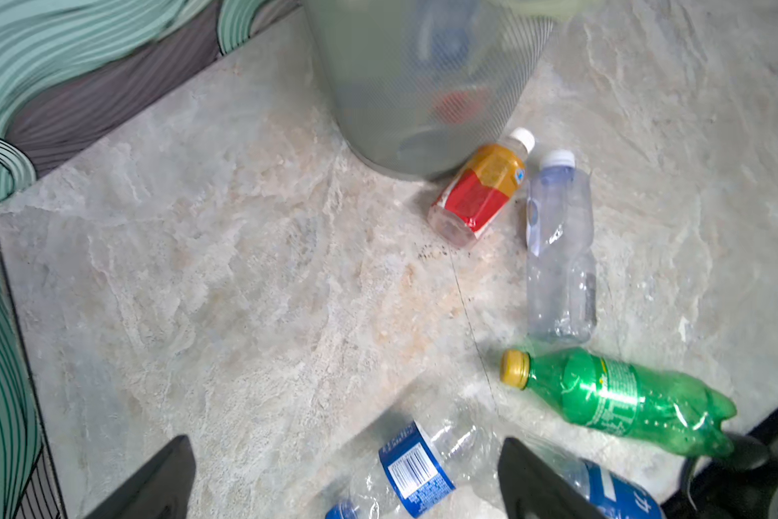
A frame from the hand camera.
The estimated width of the green translucent plastic bottle seen at column 627, row 400 is 5.6 centimetres.
